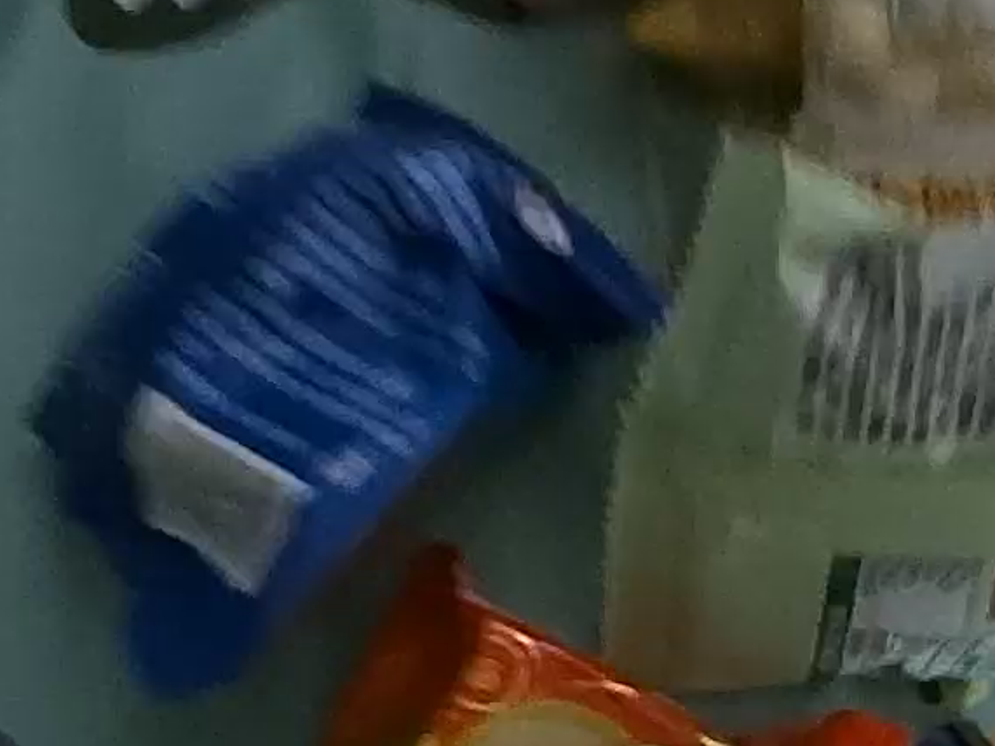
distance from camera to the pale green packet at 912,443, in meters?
0.130 meters.
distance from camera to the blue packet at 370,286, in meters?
0.150 meters.
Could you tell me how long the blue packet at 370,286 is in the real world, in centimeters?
8.7 centimeters.
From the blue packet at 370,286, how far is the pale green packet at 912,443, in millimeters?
77 millimeters.
